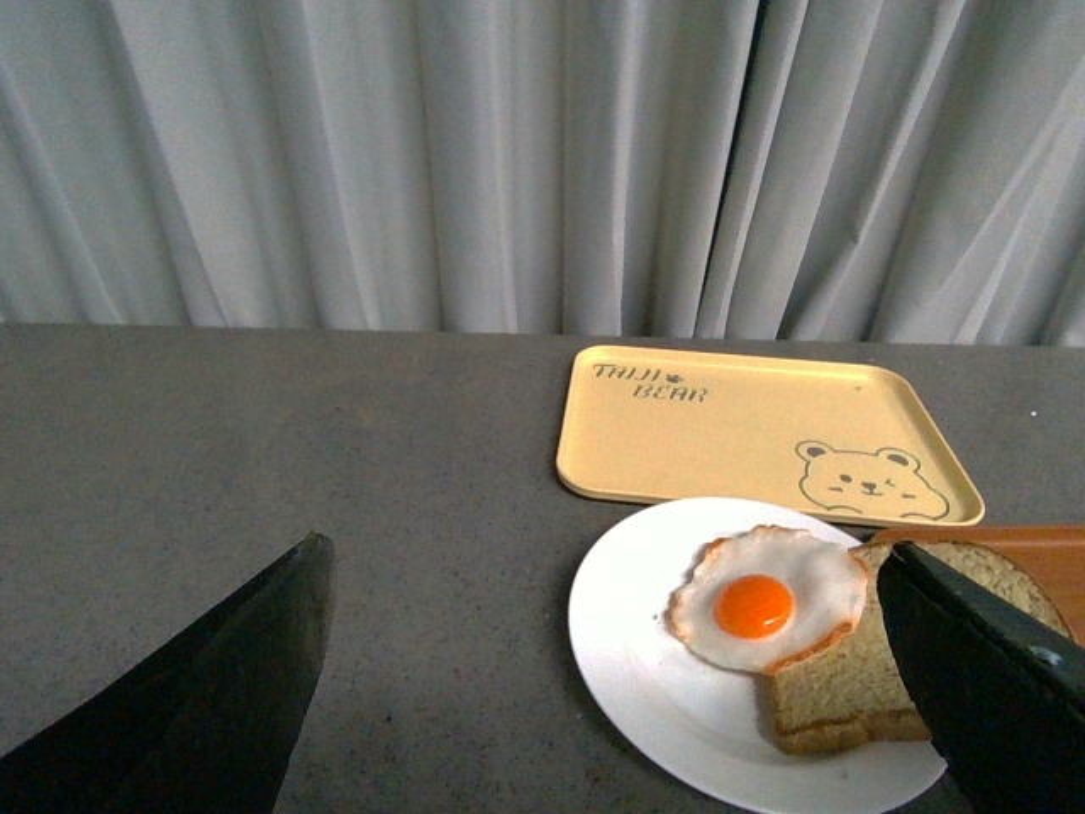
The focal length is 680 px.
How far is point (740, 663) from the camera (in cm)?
35.3
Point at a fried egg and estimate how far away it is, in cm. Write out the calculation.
Pixel: (770, 594)
Endpoints: (681, 586), (860, 613)
Apparent size = √((860 - 681)² + (613 - 586)²) = 181 px
Actual size ≈ 10.0 cm
Distance from the camera = focal length · actual size / apparent size = 680 · 10.0 / 181 = 37.6 cm
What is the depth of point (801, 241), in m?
0.649
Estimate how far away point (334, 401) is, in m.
0.616
